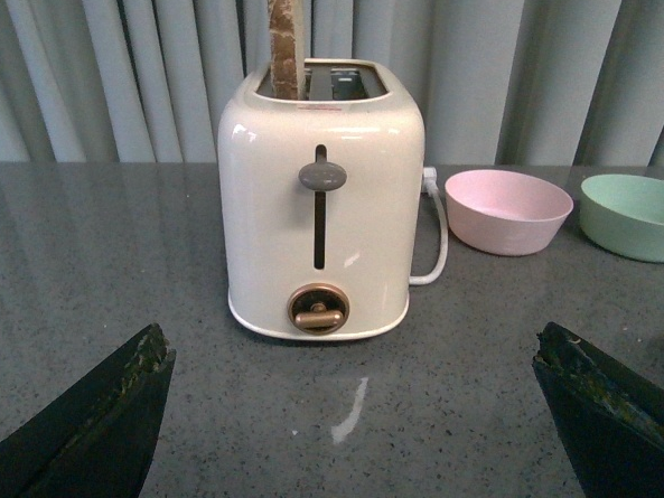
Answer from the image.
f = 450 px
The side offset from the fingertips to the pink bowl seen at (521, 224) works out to 17.9 cm right.
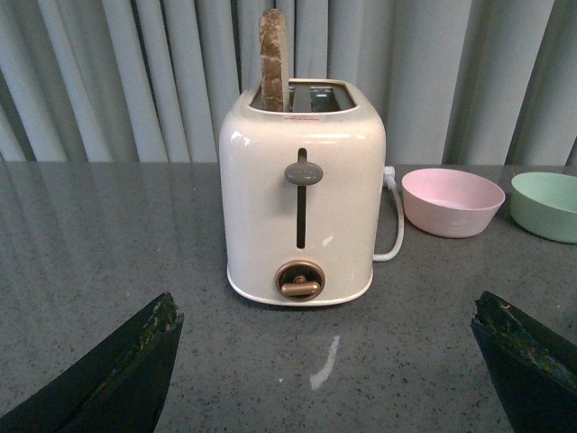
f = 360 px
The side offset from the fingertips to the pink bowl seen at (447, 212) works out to 16.4 cm right.
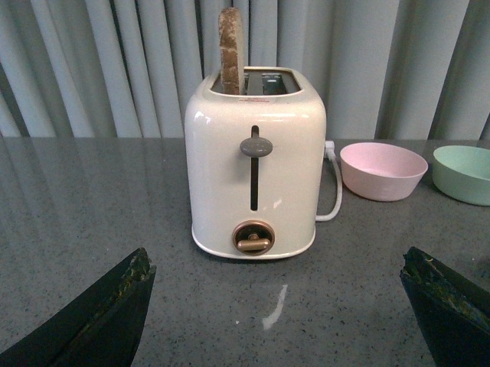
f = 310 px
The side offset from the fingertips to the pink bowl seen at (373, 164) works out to 19.6 cm right.
